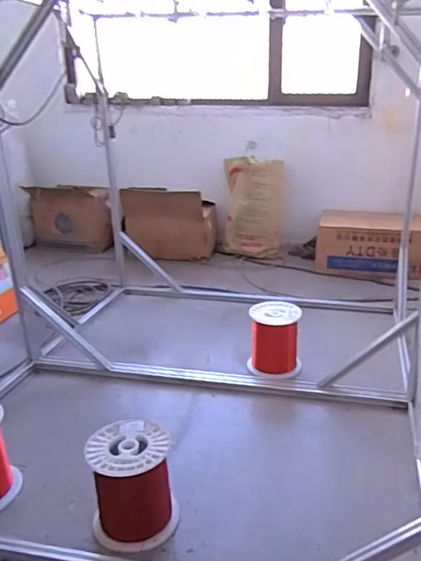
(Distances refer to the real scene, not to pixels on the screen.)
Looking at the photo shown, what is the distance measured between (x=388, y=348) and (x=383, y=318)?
0.573 m

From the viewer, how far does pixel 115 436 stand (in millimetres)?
1223

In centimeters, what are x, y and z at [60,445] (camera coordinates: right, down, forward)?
(-45.4, 51.8, 157.6)

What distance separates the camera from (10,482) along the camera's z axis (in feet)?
4.503

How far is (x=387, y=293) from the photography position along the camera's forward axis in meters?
2.590

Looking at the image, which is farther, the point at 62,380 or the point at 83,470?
the point at 62,380

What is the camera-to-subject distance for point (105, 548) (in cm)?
117.8

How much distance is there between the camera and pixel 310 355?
1.953m

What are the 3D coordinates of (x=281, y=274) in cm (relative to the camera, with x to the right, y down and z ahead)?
(41.8, -2.0, 288.8)

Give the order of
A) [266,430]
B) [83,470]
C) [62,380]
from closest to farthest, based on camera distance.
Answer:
[83,470]
[266,430]
[62,380]

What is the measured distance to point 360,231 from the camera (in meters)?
2.721

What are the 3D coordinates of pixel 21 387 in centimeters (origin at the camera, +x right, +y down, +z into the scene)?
(-67.3, 40.0, 188.7)

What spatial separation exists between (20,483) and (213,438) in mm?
568

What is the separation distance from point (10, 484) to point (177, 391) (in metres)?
0.660

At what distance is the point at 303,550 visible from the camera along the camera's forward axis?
54.74 inches

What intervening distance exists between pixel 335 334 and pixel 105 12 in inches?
59.45

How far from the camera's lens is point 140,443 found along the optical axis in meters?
1.200

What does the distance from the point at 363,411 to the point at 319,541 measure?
425 millimetres

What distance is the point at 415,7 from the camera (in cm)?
192.7

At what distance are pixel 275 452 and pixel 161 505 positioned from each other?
0.567 metres

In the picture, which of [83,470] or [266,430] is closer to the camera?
[83,470]

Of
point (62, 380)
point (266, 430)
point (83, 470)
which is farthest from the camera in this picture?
point (62, 380)
